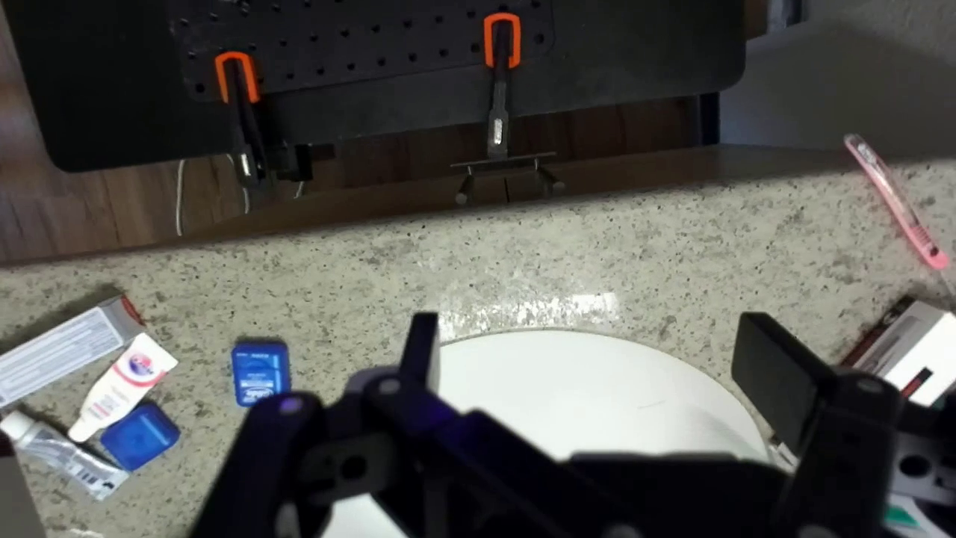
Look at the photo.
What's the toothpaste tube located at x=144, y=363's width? around 3.4 cm
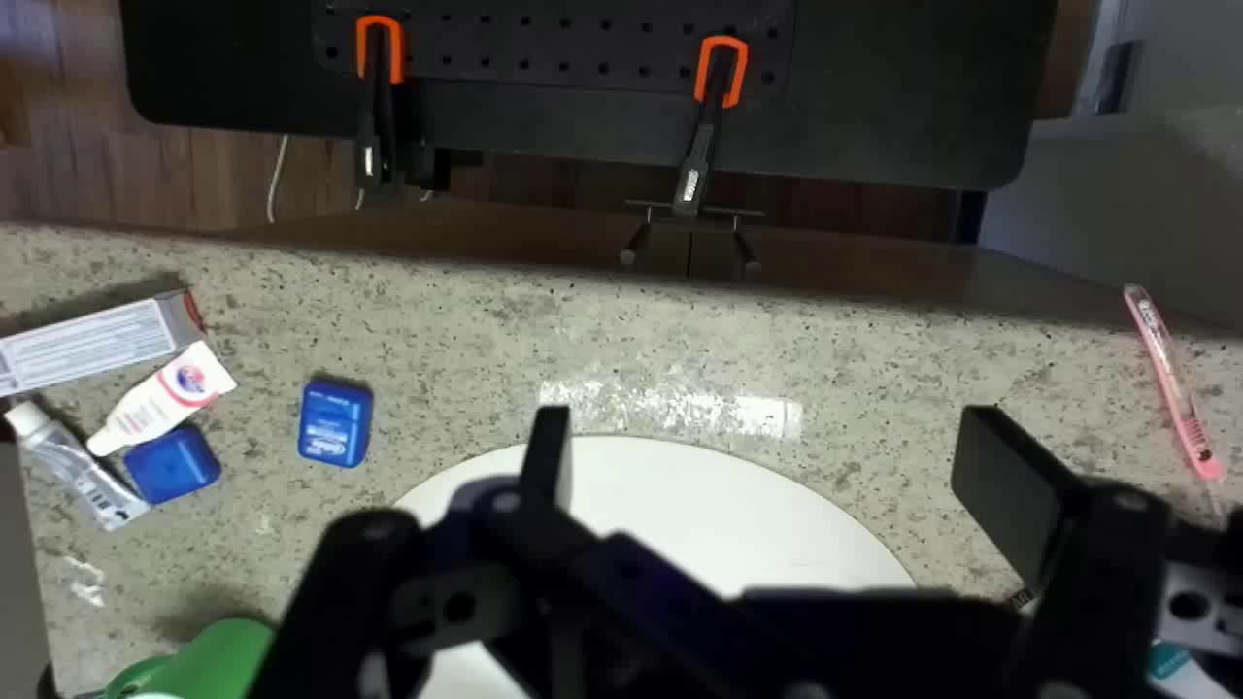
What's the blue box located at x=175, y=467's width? around 5.6 cm
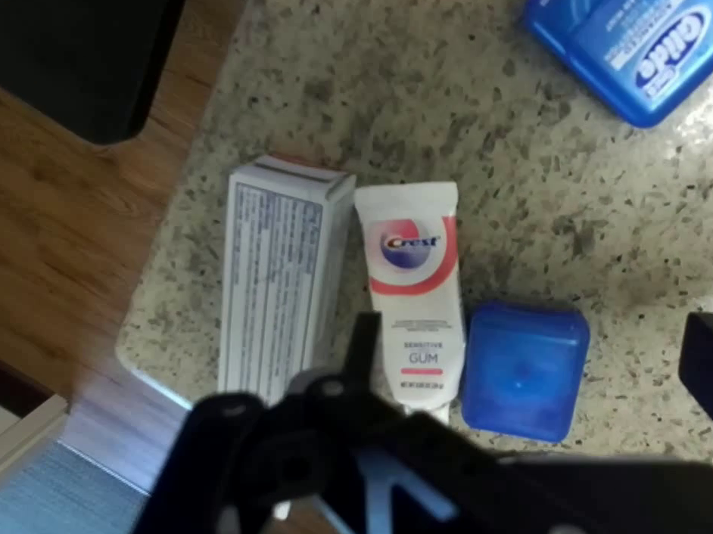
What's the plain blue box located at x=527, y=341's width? around 4.0 cm
